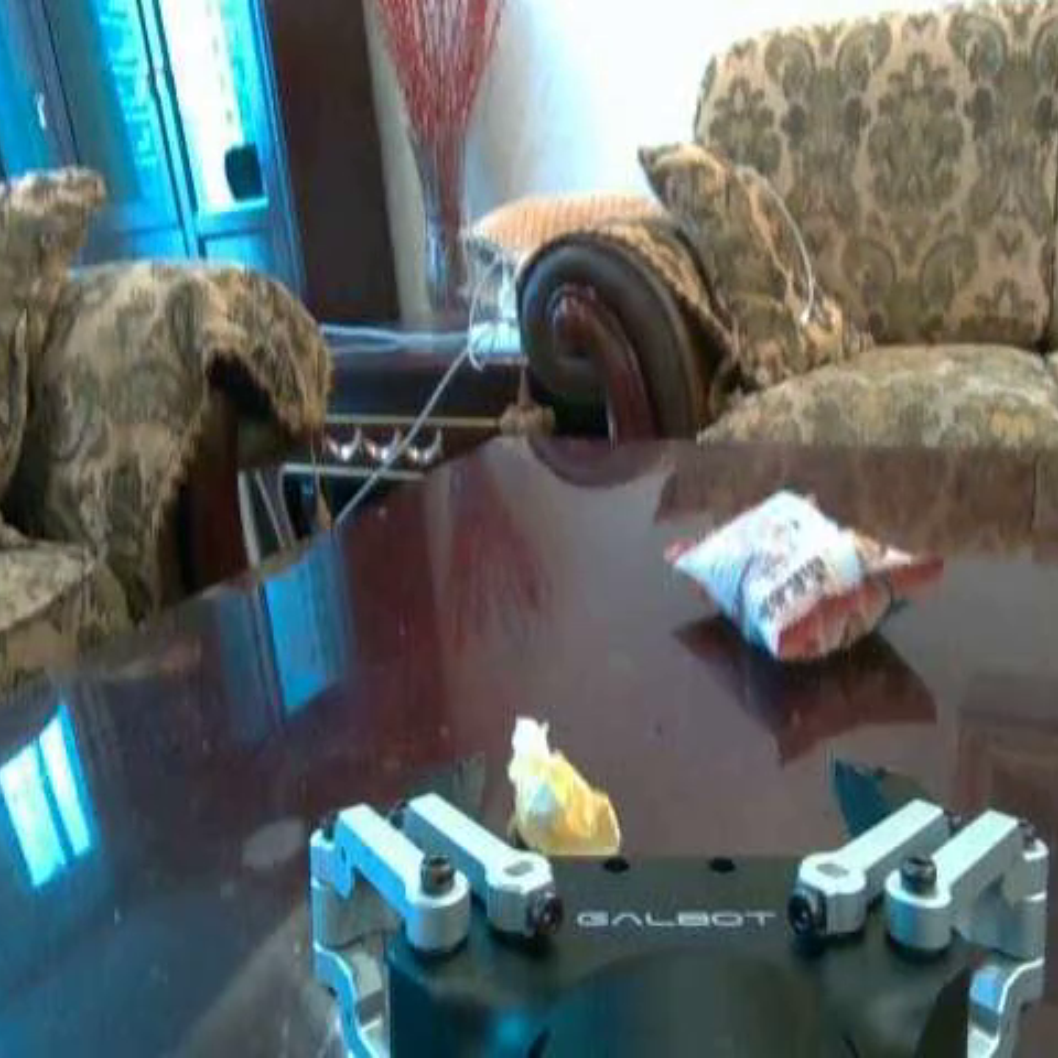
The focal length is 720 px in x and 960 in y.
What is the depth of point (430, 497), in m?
0.599
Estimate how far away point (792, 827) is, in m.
0.227
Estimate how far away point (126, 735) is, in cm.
30.7
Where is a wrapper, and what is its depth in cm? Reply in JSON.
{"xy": [801, 583], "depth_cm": 29.9}
